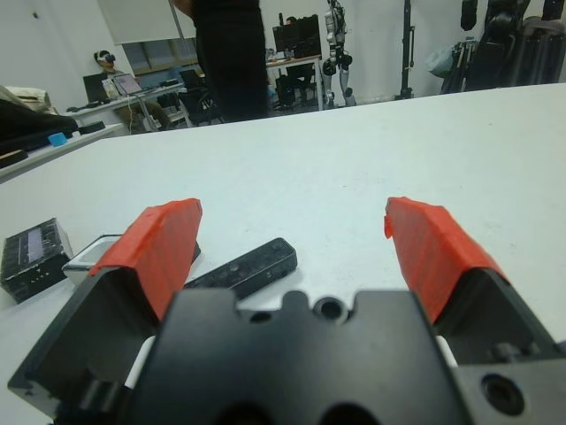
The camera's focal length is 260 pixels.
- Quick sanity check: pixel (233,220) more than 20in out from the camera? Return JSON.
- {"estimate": false}
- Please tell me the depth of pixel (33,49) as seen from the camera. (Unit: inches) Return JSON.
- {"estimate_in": 90.3}
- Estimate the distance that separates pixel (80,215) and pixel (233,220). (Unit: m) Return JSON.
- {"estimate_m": 0.247}
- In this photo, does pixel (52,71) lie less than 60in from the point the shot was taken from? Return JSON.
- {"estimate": false}
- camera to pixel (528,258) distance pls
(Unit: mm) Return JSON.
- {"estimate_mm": 169}
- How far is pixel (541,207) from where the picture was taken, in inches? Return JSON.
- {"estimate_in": 8.2}
